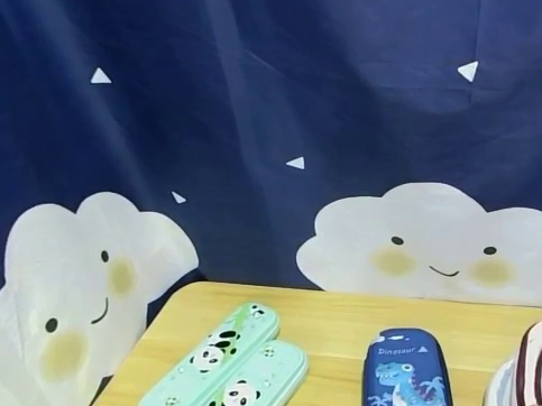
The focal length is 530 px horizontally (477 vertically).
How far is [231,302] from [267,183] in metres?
0.253

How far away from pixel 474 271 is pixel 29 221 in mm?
550

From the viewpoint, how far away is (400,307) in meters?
0.800

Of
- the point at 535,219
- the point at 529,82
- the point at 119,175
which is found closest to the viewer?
the point at 529,82

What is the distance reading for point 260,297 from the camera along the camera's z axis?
0.872 metres

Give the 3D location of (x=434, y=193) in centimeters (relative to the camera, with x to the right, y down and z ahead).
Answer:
(20.1, -1.4, 63.2)

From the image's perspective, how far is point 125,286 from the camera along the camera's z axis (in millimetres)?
820

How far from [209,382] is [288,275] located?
233 millimetres

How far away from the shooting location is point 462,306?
0.780 m

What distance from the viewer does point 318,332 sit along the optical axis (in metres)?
0.781

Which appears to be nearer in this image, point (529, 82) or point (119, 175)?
point (529, 82)

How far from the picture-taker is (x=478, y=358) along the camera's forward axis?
65.4 centimetres

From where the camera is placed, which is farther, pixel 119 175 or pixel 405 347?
pixel 119 175

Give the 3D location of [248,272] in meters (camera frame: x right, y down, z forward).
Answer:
(-0.035, 0.126, 0.893)

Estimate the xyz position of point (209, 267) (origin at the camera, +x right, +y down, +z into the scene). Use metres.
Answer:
(-0.096, 0.117, 0.912)

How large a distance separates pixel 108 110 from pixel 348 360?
1.597 feet

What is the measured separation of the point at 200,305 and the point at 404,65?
53.8cm

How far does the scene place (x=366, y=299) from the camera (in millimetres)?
831

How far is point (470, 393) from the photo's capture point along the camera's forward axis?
23.84 inches

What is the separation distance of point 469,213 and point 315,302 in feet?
1.041

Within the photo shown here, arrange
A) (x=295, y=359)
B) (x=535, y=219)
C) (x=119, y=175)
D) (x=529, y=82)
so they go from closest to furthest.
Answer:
(x=529, y=82), (x=535, y=219), (x=295, y=359), (x=119, y=175)

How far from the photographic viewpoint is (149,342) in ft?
2.649

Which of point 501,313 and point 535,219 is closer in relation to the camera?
point 535,219
